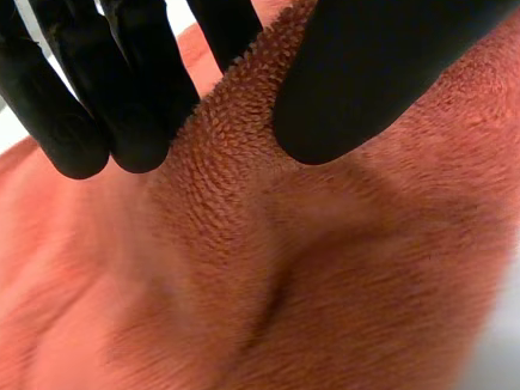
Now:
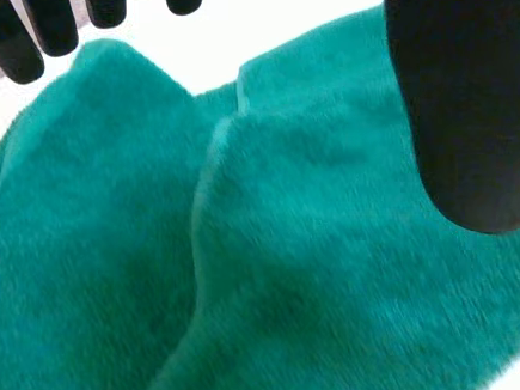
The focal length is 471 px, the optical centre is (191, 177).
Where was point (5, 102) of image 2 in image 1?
out of view
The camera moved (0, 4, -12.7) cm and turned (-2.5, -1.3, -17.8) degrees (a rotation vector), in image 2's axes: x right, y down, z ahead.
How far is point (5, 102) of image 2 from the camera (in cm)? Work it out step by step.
Same point in image 1: out of view, so can't triangulate
Estimated depth ≈ 57.3 cm
